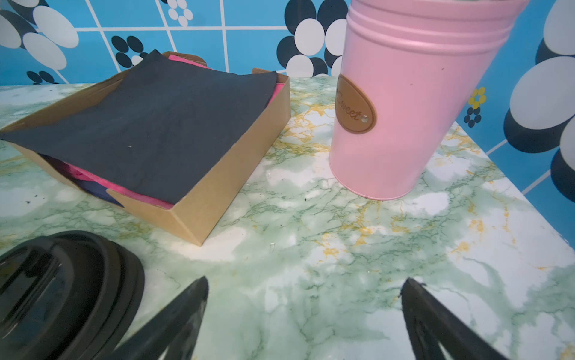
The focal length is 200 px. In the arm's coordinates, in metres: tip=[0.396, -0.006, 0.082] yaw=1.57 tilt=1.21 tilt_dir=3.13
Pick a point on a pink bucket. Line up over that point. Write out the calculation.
Pink bucket: pixel (404, 109)
Where the gripper would land: (299, 318)
Offset right in the picture ≈ 0.071 m
Offset up in the picture ≈ 0.098 m
Picture right, in the arm's axes = (cos(yaw), sin(yaw)) = (cos(1.57), sin(1.57)) = (0.001, 1.000)
Picture up, in the arm's axes = (-sin(yaw), cos(yaw)) = (-1.000, 0.001)
Move = offset right × picture right + offset up × picture up = 0.071 × (0.001, 1.000) + 0.098 × (-1.000, 0.001) = (-0.098, 0.071) m
Target = tip + move = (0.396, -0.006) + (-0.098, 0.071) = (0.298, 0.065) m
Distance to move = √((-0.098)² + 0.071²) = 0.121 m
Already lined up (within 0.02 m)? 0.121 ≥ 0.02, so no
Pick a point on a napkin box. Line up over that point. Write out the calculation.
Napkin box: pixel (218, 199)
Where the gripper would land: (299, 318)
Offset right in the picture ≈ -0.073 m
Offset up in the picture ≈ 0.080 m
Picture right, in the arm's axes = (cos(yaw), sin(yaw)) = (cos(1.57), sin(1.57)) = (0.001, 1.000)
Picture up, in the arm's axes = (-sin(yaw), cos(yaw)) = (-1.000, 0.001)
Move = offset right × picture right + offset up × picture up = -0.073 × (0.001, 1.000) + 0.080 × (-1.000, 0.001) = (-0.080, -0.073) m
Target = tip + move = (0.396, -0.006) + (-0.080, -0.073) = (0.316, -0.079) m
Distance to move = √((-0.080)² + (-0.073)²) = 0.108 m
Already lined up (within 0.02 m)? 0.108 ≥ 0.02, so no
